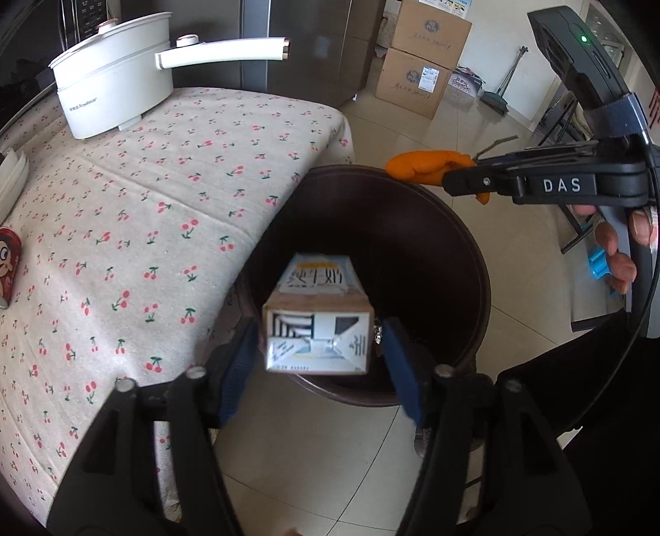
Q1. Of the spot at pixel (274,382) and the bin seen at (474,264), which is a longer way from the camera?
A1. The spot at pixel (274,382)

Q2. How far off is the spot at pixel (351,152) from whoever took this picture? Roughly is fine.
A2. 356 mm

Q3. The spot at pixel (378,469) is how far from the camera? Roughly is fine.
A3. 341 mm

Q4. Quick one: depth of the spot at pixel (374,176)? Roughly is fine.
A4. 294 mm

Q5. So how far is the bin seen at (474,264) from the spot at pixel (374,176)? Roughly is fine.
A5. 158 mm

